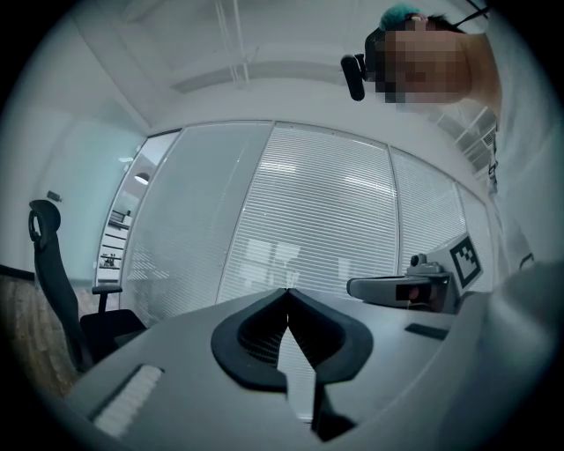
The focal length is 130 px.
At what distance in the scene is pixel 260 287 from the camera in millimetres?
741

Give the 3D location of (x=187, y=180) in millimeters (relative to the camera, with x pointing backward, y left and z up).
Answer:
(-980, 832, 387)

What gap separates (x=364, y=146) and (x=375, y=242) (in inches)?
34.45

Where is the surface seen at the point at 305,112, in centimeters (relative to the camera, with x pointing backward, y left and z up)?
(-104.7, -21.7, 108.3)

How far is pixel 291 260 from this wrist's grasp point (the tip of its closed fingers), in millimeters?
688

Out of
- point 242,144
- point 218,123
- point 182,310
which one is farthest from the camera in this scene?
point 218,123

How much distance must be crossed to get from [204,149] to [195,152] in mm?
110

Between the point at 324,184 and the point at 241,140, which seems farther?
the point at 241,140

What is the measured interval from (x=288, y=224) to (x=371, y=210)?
0.598 meters

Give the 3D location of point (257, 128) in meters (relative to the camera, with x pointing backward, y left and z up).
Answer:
(-1.101, 0.241, 0.927)

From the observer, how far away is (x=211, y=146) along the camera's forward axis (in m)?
1.071

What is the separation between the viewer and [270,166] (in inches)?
38.13

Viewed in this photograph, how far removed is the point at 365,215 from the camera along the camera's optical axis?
83.1 cm

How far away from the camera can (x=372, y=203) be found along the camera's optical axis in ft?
2.793

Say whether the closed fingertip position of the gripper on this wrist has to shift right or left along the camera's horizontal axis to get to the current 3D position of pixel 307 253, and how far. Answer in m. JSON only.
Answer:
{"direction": "right", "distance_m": 0.144}

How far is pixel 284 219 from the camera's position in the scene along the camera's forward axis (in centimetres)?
84.9

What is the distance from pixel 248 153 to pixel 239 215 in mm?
549

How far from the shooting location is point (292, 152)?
0.997 metres

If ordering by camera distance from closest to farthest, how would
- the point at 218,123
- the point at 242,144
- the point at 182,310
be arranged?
the point at 182,310 < the point at 242,144 < the point at 218,123

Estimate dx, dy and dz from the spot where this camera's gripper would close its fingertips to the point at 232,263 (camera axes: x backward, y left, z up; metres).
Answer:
(-0.676, 0.326, -0.195)

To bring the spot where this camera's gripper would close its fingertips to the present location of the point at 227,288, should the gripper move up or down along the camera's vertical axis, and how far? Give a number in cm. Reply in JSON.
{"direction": "down", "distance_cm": 34.6}

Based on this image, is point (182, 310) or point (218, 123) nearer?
point (182, 310)

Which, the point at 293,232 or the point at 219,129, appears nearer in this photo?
the point at 293,232

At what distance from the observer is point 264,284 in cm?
74.5

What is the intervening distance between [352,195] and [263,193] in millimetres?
640

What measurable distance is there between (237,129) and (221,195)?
773 mm

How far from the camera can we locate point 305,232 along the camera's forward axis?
0.821 metres
